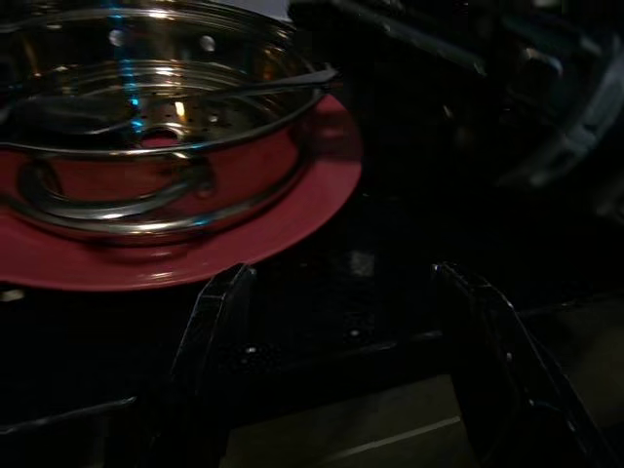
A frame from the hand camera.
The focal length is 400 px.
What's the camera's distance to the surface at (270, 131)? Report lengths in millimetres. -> 160 mm from the camera.
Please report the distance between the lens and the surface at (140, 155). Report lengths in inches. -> About 5.3 in from the camera.
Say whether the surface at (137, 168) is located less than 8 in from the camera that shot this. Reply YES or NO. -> YES
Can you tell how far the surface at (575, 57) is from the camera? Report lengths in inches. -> 4.3 in from the camera.
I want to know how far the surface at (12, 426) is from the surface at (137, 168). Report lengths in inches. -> I'd say 3.5 in.
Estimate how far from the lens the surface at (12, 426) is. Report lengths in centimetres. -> 11.9 cm from the camera.
